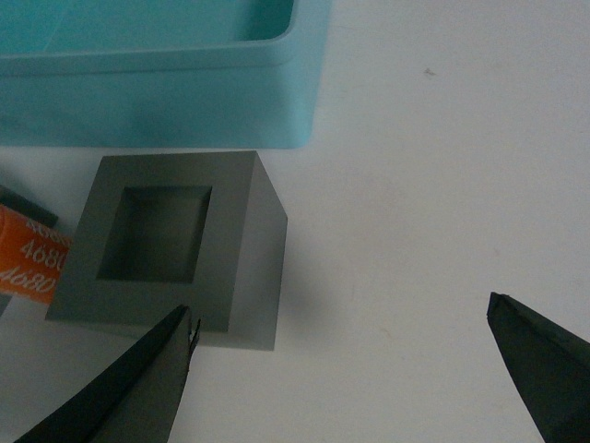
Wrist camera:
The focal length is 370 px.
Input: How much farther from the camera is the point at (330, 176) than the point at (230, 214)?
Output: 0.097m
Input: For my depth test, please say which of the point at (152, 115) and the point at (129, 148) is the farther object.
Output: the point at (129, 148)
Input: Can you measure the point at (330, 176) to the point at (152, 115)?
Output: 0.135m
